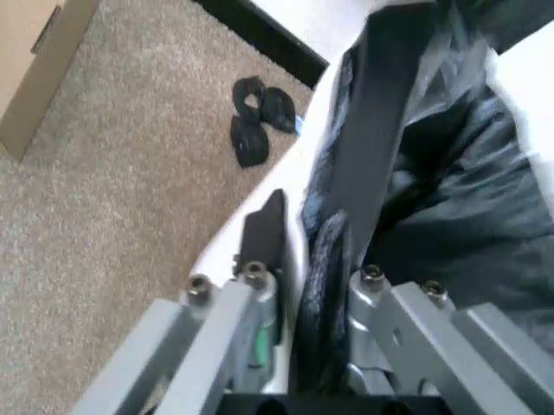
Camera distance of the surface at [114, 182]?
32.3 cm.
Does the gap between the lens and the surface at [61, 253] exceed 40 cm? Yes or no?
No.
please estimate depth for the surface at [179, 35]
39.9 cm.
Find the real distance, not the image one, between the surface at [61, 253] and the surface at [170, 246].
10.8 cm.
